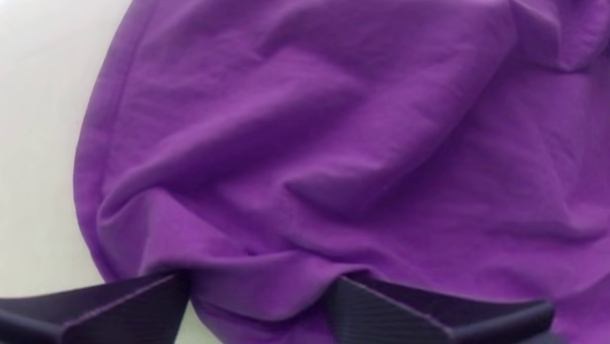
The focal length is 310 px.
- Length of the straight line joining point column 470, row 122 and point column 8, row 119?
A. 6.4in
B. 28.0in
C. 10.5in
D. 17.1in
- C. 10.5in
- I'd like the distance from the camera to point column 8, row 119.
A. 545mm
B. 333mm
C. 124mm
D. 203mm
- C. 124mm
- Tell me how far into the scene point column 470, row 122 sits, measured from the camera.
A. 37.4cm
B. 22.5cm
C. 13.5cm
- C. 13.5cm
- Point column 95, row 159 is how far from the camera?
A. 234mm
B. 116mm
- B. 116mm
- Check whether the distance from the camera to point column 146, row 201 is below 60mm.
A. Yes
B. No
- B. No
